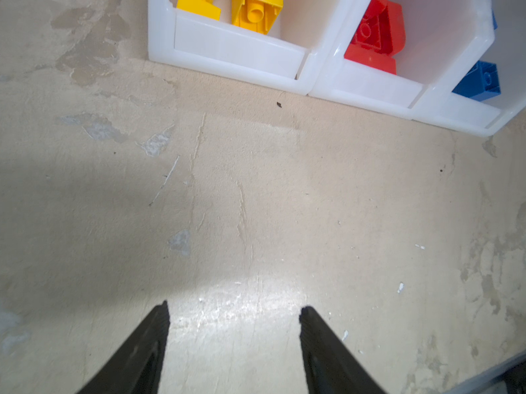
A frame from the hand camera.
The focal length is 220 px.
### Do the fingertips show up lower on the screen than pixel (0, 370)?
No

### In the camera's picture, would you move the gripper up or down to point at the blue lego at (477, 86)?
Up

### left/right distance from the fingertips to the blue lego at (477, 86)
24.0 centimeters to the right

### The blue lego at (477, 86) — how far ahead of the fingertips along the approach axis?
18.1 centimeters

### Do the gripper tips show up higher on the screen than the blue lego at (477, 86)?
No

